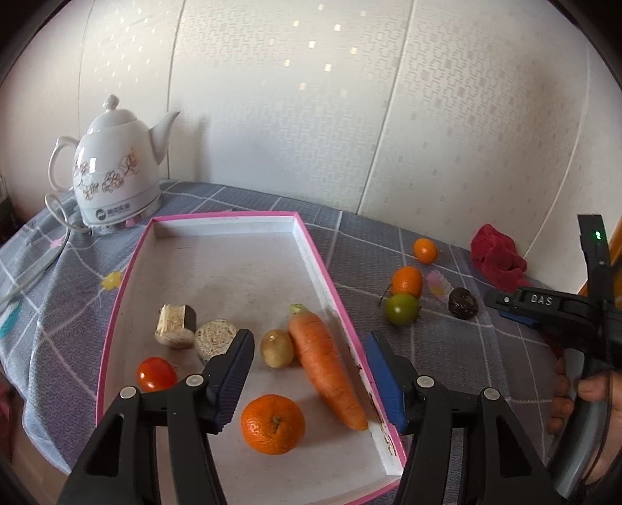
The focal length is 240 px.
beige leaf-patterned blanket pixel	No beige leaf-patterned blanket visible.
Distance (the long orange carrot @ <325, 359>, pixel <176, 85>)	0.49 meters.
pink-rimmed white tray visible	Yes.
